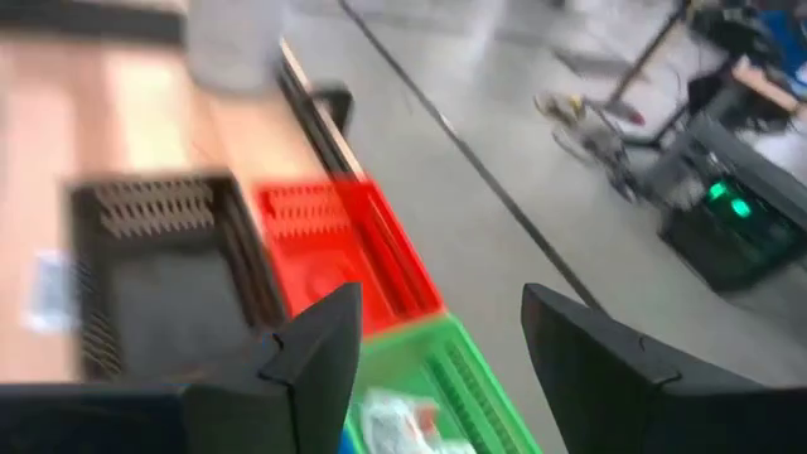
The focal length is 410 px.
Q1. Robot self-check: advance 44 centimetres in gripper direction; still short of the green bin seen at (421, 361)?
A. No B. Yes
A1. A

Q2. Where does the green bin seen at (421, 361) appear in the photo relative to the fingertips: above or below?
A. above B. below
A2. B

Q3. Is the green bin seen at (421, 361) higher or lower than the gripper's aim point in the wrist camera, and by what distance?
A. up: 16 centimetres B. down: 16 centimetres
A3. B

